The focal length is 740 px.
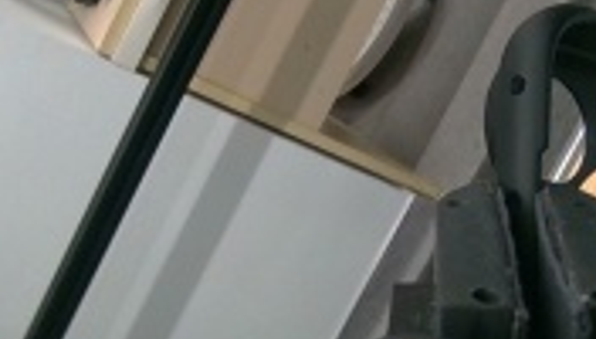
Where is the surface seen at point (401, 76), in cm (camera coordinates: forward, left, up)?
(191.4, -27.6, 24.3)

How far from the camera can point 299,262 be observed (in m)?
1.497

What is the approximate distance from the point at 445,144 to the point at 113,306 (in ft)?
2.529

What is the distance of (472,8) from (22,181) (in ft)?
3.482

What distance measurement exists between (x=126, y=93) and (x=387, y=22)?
0.817m

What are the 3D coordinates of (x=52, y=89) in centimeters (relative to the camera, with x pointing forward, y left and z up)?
(124.2, 36.9, 12.2)

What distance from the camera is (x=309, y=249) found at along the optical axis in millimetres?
1496

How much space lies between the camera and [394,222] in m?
1.549

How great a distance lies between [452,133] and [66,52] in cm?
82.1

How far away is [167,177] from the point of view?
4.440 ft

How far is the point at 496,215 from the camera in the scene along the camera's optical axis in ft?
0.321

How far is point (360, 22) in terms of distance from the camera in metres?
1.419

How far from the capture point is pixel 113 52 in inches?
49.52

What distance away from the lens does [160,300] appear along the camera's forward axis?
1425 mm

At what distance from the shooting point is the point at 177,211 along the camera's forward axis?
1.379 metres

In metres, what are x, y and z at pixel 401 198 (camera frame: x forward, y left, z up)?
(1.536, -0.222, -0.060)
